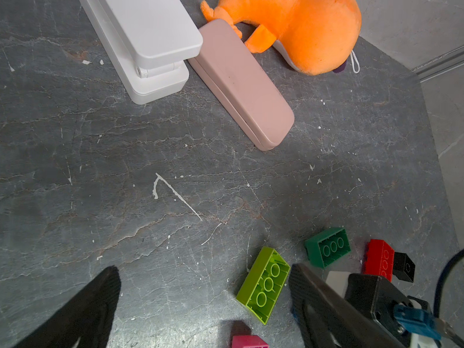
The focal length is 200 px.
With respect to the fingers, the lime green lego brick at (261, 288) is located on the right.
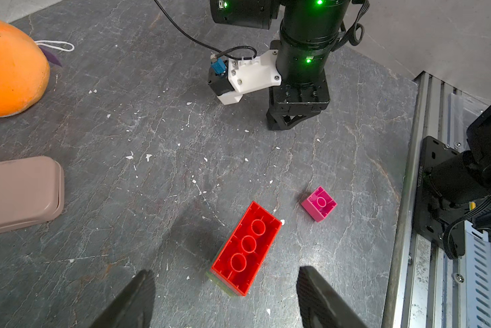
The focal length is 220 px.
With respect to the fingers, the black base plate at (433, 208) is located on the right.
